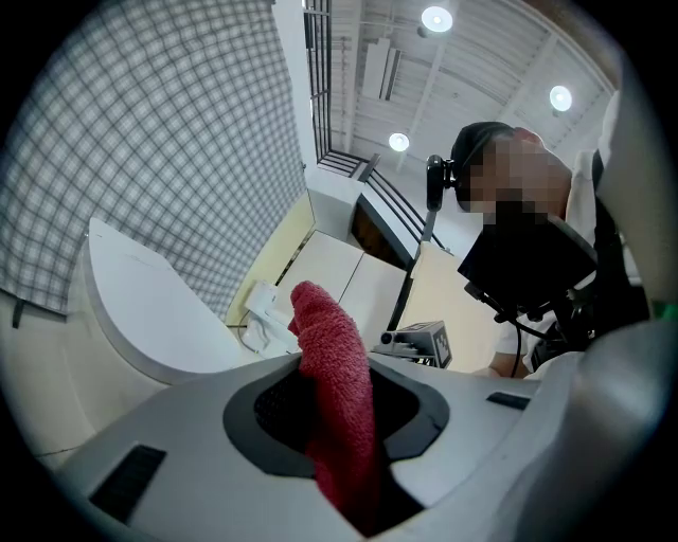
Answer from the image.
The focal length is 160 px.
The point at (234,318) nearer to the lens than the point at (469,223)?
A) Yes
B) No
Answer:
A) Yes
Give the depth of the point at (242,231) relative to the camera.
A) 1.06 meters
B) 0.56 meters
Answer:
A) 1.06 meters
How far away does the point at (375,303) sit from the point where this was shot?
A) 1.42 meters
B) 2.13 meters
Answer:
B) 2.13 meters
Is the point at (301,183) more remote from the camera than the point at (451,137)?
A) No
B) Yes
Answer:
A) No
